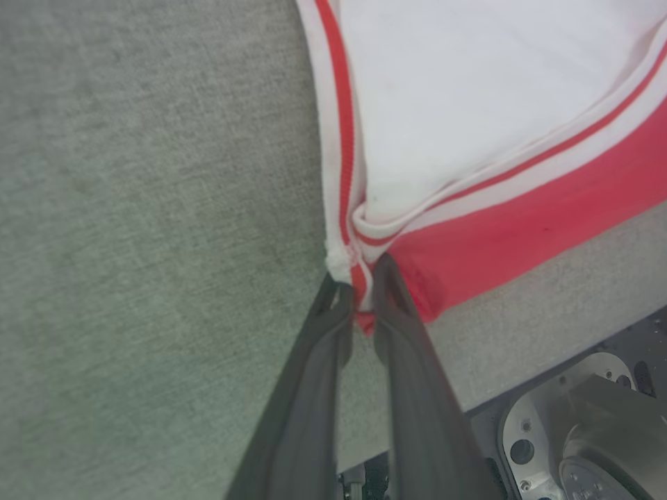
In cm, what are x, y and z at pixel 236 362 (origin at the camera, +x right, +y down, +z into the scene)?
(-2.8, 3.3, 10.5)

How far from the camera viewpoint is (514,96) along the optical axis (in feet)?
0.338

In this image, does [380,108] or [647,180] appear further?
[647,180]

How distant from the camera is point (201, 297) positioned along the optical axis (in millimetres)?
100

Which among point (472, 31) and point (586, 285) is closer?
point (472, 31)

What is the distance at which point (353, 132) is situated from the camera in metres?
0.097

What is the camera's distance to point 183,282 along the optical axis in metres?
0.099

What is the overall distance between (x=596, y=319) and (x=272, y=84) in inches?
5.69

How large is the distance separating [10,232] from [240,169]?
5.9cm

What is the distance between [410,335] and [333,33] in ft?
0.265

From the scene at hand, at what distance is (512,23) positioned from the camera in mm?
98

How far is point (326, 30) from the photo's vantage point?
0.089 m

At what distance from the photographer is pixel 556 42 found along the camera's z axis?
10.1 cm

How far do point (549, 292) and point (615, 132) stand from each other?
6.3cm

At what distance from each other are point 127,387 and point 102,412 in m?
0.010

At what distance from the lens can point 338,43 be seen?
9.1cm

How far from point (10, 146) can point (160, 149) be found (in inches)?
1.38

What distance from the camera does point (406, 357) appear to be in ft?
0.226

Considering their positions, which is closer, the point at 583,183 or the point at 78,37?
the point at 78,37

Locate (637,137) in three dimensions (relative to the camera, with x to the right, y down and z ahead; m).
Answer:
(0.114, -0.043, 0.111)

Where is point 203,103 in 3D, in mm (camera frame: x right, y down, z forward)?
(-34, -39, 92)
